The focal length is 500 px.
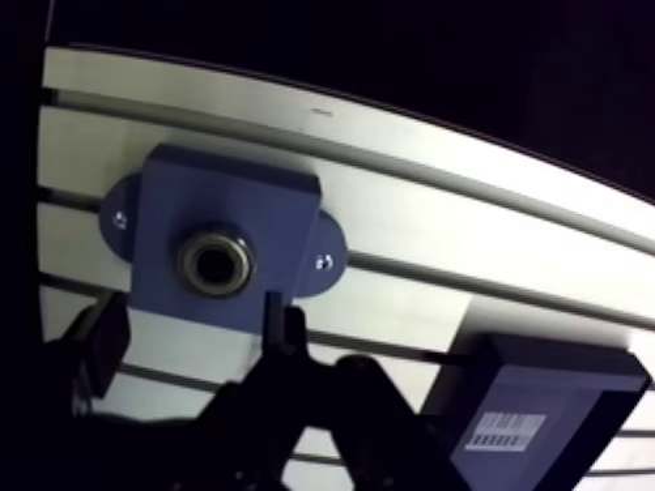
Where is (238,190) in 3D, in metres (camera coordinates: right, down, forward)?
(-0.036, -0.023, 0.202)

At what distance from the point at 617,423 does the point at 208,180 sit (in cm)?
30.0

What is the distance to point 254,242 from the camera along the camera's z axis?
21.2cm

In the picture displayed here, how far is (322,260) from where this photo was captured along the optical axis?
9.32 inches

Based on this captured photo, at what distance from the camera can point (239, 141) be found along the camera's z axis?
0.717ft

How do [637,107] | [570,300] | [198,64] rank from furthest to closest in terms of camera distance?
[570,300] > [637,107] > [198,64]

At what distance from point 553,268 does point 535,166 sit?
6.2cm

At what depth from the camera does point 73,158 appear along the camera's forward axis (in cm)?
21.3

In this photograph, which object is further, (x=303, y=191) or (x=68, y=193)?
(x=68, y=193)

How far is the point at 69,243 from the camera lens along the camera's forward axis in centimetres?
23.2

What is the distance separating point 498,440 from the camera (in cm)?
30.8

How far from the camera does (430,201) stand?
237 millimetres

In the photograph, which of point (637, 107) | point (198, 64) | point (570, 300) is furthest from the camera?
point (570, 300)

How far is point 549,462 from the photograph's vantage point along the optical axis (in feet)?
1.075

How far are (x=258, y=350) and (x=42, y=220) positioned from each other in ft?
0.444

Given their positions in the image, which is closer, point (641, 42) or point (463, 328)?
point (641, 42)

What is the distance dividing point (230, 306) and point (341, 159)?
84 millimetres

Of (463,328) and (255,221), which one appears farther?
(463,328)

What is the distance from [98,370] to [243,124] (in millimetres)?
129

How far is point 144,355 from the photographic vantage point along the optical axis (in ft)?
0.870

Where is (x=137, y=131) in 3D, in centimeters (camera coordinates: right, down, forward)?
(-8.5, -5.2, 21.1)

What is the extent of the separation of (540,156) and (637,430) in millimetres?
269

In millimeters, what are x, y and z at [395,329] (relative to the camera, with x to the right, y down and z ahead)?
(37, 45, 267)
